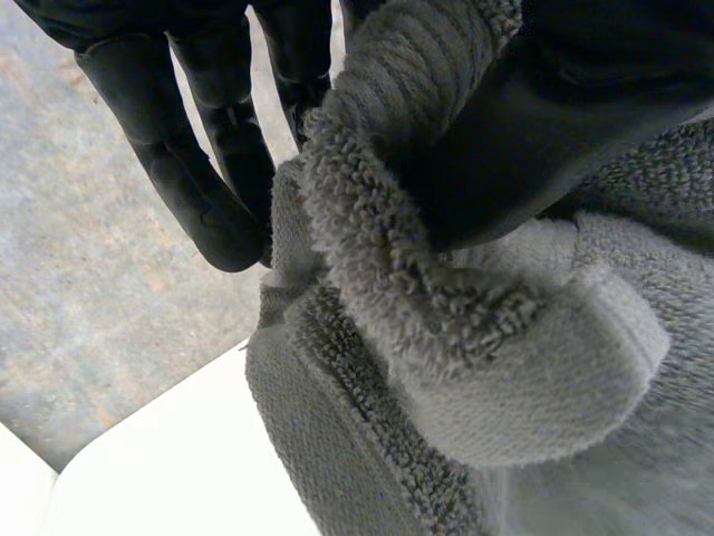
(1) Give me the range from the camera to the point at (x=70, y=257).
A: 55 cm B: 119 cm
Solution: A
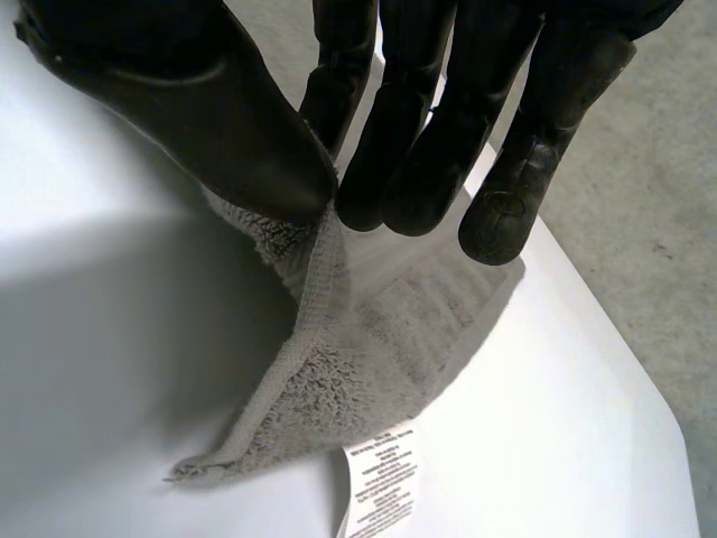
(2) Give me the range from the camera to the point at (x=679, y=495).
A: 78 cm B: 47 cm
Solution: B
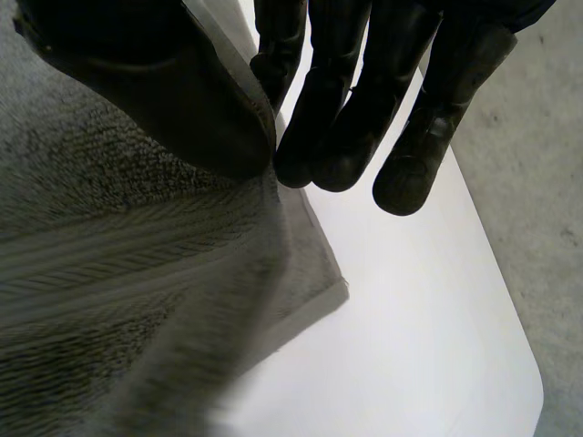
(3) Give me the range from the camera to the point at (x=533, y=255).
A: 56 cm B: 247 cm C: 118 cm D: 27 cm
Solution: A
